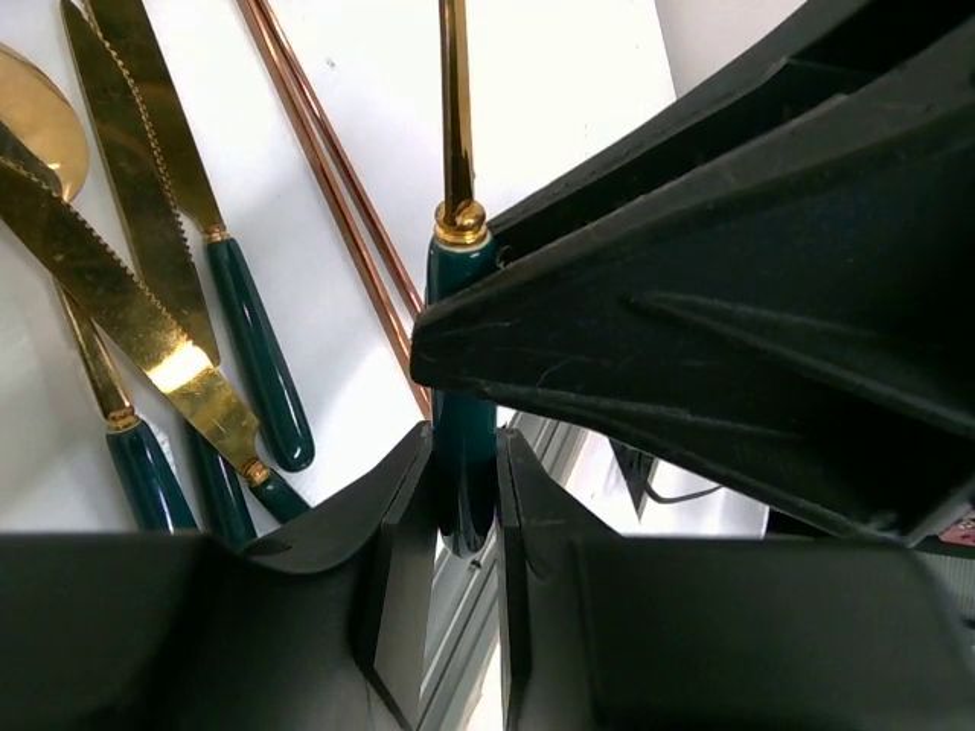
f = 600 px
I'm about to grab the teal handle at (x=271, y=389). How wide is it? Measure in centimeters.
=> 1.3 cm or so.
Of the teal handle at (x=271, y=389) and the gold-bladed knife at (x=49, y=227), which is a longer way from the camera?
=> The teal handle is farther.
